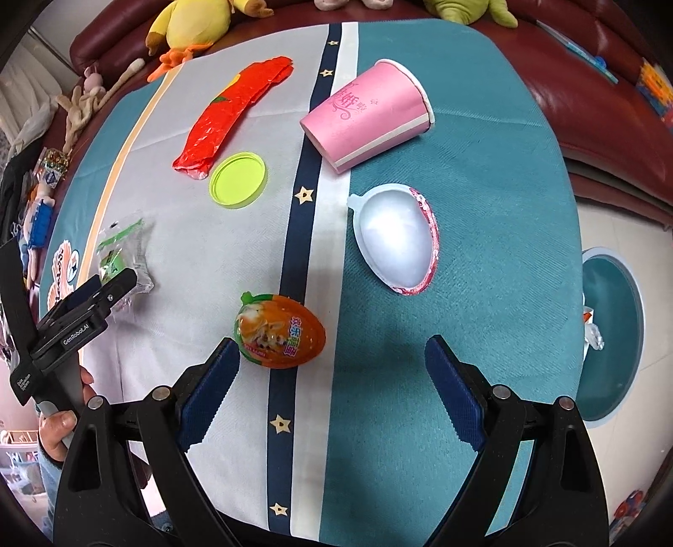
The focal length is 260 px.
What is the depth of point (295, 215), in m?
0.201
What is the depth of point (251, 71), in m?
0.240
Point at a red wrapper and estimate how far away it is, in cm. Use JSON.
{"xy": [229, 116], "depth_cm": 21.7}
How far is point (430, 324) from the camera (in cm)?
16.4
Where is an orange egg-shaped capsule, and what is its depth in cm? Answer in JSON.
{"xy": [280, 333], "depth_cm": 16.2}
